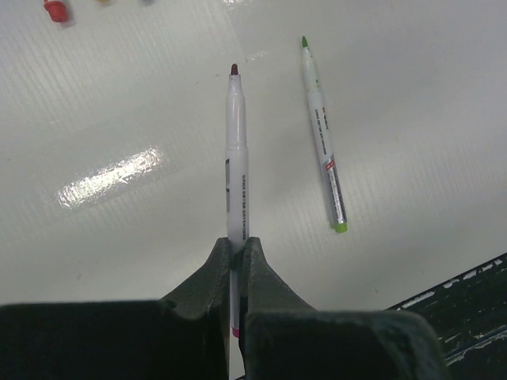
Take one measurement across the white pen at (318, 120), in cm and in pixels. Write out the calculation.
Actual size: about 13.5 cm
Endpoints: (302, 36), (340, 232)
Size in the image = sqrt((340 - 302)^2 + (232 - 36)^2) = 200 px
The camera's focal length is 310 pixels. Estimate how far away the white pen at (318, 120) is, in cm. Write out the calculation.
Depth = focal length * actual size / size in the image = 310 * 13.5 / 200 = 20.9 cm
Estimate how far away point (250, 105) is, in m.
0.204
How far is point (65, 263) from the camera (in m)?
0.206
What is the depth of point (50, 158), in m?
0.194
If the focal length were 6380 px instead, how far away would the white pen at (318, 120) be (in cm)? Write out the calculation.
Depth = focal length * actual size / size in the image = 6380 * 13.5 / 200 = 430.6 cm
